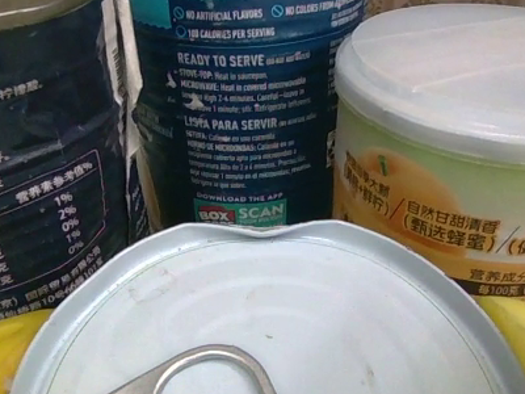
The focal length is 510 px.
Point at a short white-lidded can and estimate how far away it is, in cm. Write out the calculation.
Position in the image: (285, 332)
Edges: (34, 339), (503, 339)
Size in pixels = 503 - 34 = 469 px
Physical size ≈ 7.3 cm
Depth = focal length * physical size / size in pixels = 510 * 7.3 / 469 = 7.9 cm
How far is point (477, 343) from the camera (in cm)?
8.0
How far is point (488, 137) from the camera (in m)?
0.095
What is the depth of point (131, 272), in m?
0.091
